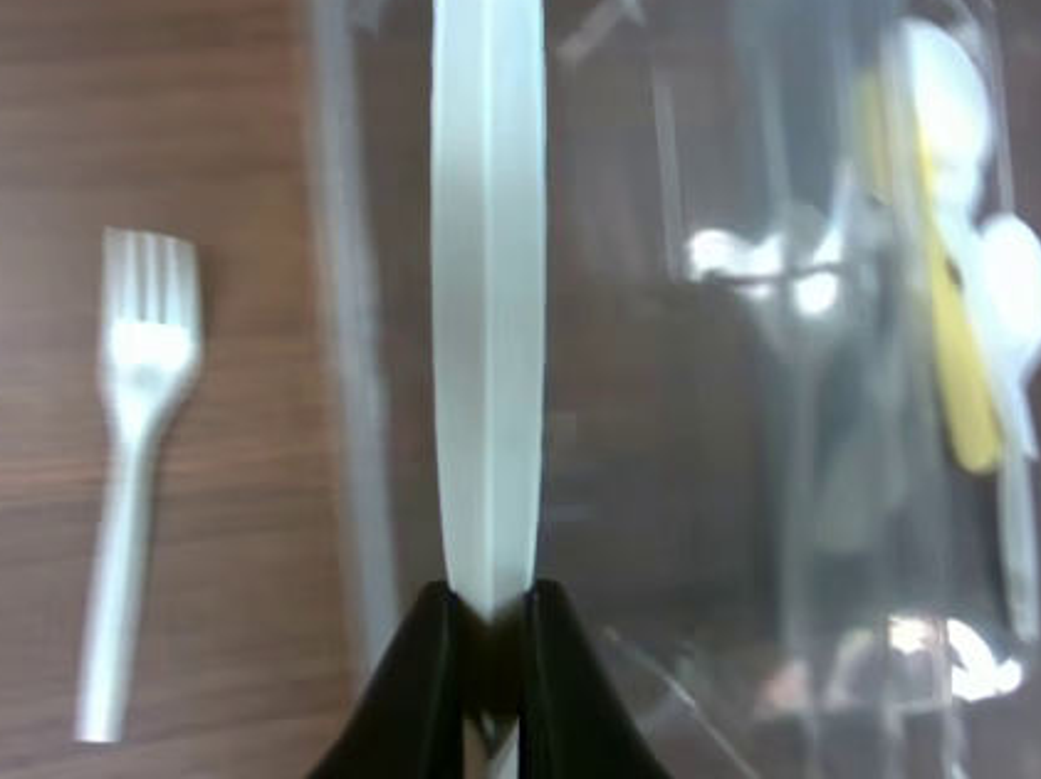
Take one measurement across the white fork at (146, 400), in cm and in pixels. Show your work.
Actual size ≈ 14.8 cm
Opposite edges: (130, 681), (156, 237)
Size in the image = √((156 − 130)² + (681 − 237)²) = 445 px
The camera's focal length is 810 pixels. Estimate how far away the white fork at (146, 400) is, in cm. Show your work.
Distance from the camera = focal length × actual size / size in the image = 810 × 14.8 / 445 = 26.9 cm
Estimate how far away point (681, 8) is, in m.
0.296
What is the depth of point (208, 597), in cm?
26.9
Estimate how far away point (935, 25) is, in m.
0.316
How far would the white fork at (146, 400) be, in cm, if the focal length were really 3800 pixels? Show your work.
Distance from the camera = focal length × actual size / size in the image = 3800 × 14.8 / 445 = 126.4 cm
